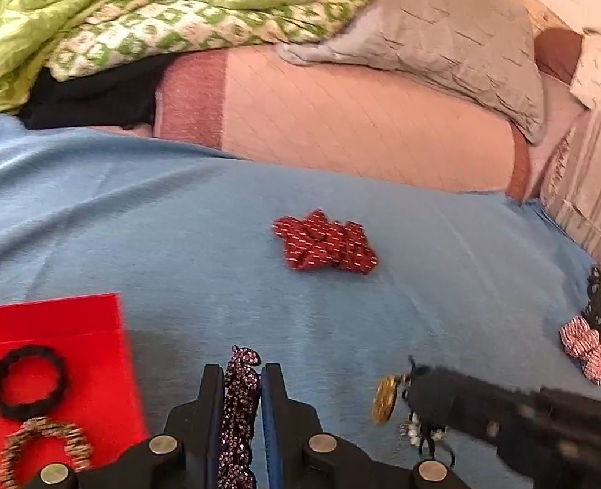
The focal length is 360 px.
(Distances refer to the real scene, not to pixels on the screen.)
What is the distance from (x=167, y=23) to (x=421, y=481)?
58.0 cm

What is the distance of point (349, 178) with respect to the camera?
0.564 metres

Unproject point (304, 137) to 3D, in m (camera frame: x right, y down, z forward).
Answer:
(0.010, -0.173, 0.559)

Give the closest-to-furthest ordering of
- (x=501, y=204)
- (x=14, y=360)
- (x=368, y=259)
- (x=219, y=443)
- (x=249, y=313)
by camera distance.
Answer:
(x=219, y=443) → (x=14, y=360) → (x=249, y=313) → (x=368, y=259) → (x=501, y=204)

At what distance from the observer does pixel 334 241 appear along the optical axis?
1.077 feet

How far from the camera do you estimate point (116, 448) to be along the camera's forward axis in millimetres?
151

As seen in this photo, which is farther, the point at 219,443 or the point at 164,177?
the point at 164,177

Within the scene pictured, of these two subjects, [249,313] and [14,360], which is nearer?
[14,360]

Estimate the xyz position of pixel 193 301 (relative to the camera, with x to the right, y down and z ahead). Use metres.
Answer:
(-0.083, 0.044, 0.266)

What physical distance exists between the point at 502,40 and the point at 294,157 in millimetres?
589

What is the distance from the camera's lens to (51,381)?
0.167 meters

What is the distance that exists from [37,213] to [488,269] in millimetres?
549

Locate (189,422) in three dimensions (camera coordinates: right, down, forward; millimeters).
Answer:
(-28, 47, 81)

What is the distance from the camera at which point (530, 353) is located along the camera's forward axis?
1.062 feet

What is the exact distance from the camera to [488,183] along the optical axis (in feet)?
2.273

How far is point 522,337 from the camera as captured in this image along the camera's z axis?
0.343m

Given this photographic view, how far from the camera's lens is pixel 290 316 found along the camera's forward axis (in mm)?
281

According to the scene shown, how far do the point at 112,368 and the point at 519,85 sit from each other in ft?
2.936

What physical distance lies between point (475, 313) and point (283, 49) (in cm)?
46.8

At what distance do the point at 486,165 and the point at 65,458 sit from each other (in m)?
0.805

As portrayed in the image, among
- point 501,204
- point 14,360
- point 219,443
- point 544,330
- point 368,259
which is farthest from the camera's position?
point 501,204

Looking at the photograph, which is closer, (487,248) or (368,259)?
(368,259)

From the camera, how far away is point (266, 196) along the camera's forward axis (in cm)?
43.5
